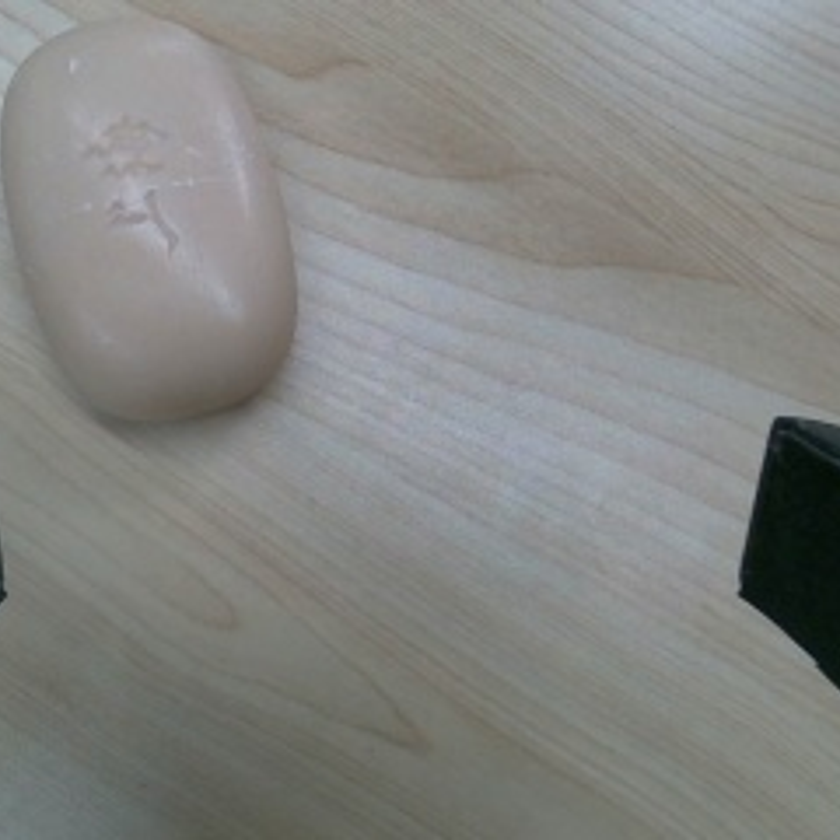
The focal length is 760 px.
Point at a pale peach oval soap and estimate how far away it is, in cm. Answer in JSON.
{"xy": [141, 183], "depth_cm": 15.6}
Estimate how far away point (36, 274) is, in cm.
15.7
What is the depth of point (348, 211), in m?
0.18
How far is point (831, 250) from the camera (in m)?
0.19
